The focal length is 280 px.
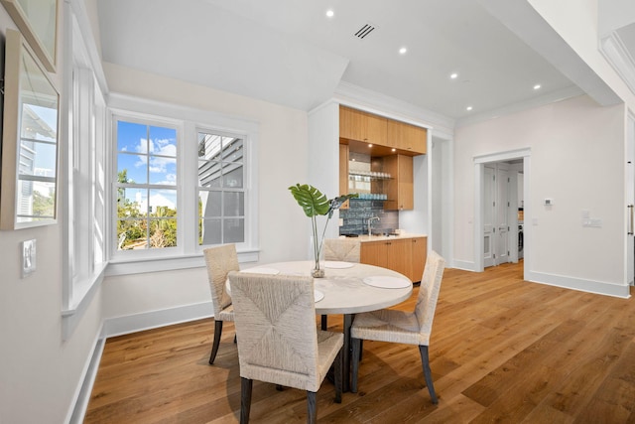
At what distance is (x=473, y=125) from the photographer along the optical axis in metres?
5.66

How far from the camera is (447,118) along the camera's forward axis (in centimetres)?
581

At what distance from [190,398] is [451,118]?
6336 mm

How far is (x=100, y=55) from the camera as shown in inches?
102

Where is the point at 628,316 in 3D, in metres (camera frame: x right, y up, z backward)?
(3.65, -1.22, -3.25)

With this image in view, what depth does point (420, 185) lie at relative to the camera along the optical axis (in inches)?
195

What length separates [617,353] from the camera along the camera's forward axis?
2410 mm

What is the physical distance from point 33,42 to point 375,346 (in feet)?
9.46

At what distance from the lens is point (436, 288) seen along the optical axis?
1.74 meters

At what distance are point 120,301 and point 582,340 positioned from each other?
4.54m

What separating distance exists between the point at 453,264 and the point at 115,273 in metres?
5.85

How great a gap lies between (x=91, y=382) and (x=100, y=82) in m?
2.46

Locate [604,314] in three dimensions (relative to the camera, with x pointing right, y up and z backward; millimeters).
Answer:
(3449, -1227, -3322)

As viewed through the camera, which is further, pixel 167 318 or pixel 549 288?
pixel 549 288

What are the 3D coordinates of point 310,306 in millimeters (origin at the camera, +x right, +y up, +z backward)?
(-34, -433, -1271)

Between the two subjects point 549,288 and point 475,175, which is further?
point 475,175

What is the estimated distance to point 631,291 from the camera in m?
4.25

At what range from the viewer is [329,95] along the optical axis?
150 inches

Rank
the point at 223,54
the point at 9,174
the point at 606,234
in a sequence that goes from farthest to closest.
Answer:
the point at 606,234, the point at 223,54, the point at 9,174

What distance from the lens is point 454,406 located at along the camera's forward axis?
1.75m

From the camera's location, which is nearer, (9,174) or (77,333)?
(9,174)

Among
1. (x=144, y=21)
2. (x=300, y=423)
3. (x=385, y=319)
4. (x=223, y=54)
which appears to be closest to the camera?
(x=300, y=423)

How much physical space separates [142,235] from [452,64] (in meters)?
4.45
